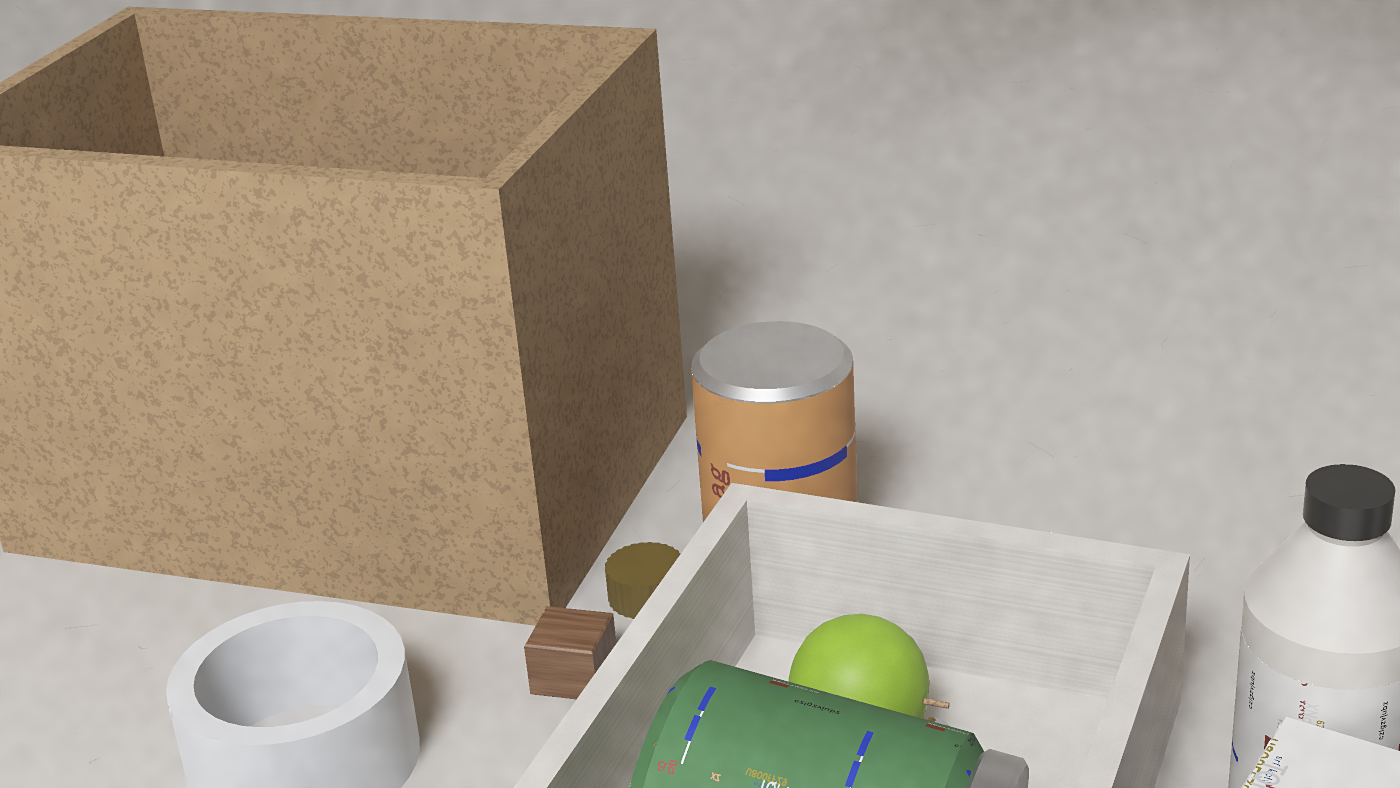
What's the depth of the can at (775, 412) in this frame (centimeters)? 88.6
Which of the two, the bottle at (1323, 622) or the block at (567, 650), is further from the camera? block
I need to know which of the spot at (1062, 683) and the spot at (250, 0) is farther from the camera. spot at (250, 0)
Under 50 cm from the camera, the spot at (544, 59)? Return a boolean. False
Can you see whether the spot at (190, 4) or the spot at (887, 698) is farther from the camera? spot at (190, 4)
What distance is the spot at (1047, 752) from the camera at (centimeters)? 82.2
What's the distance to the spot at (1227, 629) from the camera position (centimeters)? 89.2
I'm wondering how far the block at (567, 650) is from the spot at (887, 698). I need it in centimeters. 15.1
